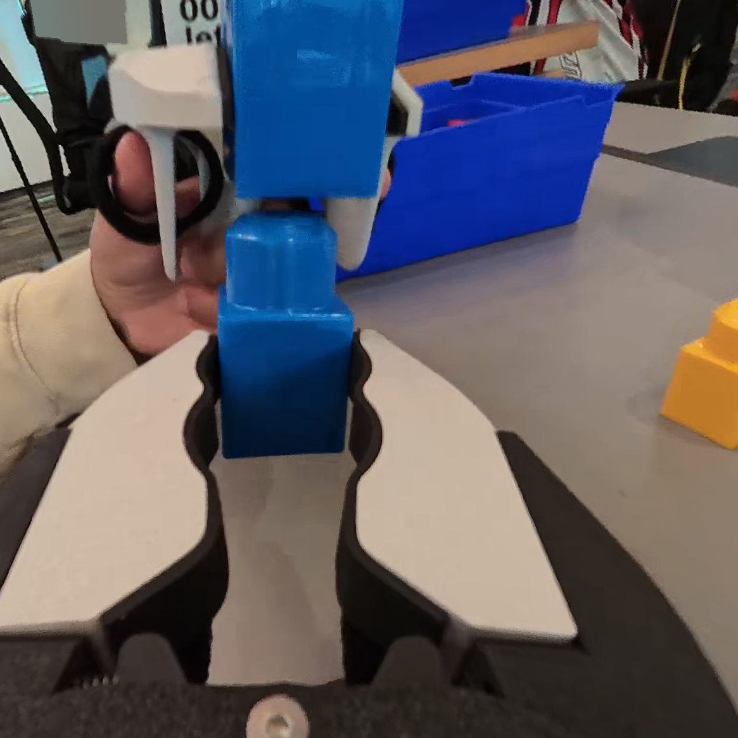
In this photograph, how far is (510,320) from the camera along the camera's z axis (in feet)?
1.173

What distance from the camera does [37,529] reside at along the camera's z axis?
66 mm

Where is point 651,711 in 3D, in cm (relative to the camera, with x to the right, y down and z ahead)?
(2.9, 3.7, 6.0)

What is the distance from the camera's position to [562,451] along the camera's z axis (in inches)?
10.12

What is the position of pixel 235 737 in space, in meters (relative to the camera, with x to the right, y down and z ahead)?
(-0.013, 0.035, 0.047)

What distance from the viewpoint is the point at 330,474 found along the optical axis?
25.2 centimetres

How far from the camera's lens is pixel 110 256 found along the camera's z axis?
209 millimetres

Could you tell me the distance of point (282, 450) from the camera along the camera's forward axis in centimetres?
12.8

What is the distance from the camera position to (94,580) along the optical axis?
0.200ft

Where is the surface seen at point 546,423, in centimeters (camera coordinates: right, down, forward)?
(8.5, 2.8, 27.3)

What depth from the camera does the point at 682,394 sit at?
26.0 centimetres

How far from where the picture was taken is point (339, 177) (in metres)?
0.106
